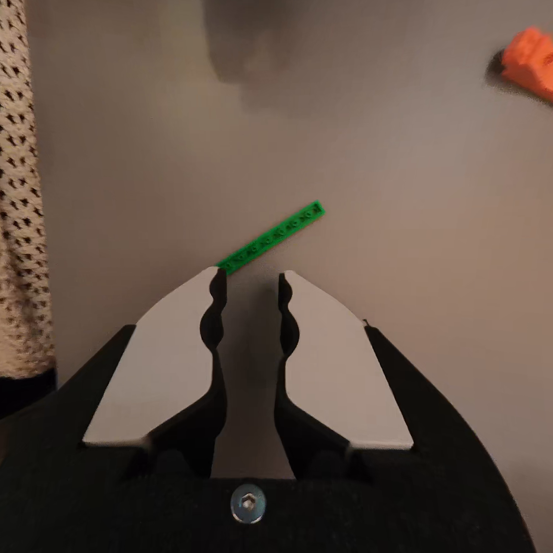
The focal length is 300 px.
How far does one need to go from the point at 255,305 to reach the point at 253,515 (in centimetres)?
11.2

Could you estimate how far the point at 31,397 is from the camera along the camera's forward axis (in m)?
0.273

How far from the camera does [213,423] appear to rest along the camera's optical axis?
69mm

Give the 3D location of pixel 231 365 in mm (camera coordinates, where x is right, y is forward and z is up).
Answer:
(-25, 155, -48)

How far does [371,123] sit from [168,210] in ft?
0.378

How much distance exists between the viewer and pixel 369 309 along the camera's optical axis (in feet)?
0.523

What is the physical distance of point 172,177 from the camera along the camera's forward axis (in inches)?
6.36

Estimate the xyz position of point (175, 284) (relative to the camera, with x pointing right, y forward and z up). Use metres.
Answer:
(-0.055, 0.158, -0.005)

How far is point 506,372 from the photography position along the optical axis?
15.9 centimetres

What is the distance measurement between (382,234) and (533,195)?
7.6 cm

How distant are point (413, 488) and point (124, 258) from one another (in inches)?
6.17

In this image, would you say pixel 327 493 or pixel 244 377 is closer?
pixel 327 493

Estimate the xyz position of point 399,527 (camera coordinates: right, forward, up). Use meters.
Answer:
(0.019, 0.046, -0.039)

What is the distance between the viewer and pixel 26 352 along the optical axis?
199 mm

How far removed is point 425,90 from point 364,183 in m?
0.055

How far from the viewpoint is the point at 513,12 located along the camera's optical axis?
17.1 cm

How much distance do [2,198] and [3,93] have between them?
54 millimetres

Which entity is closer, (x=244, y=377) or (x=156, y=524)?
(x=156, y=524)

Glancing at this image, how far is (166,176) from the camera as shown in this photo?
16.1 centimetres

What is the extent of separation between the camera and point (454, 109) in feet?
0.550
